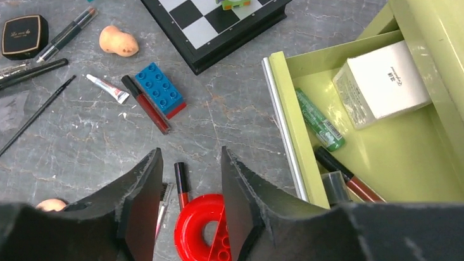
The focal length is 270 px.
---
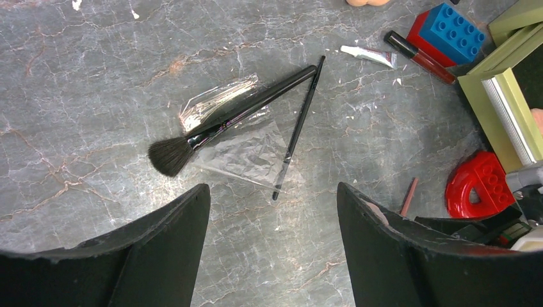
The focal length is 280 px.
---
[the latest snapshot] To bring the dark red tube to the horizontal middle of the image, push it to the left.
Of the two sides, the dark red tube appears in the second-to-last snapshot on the left.
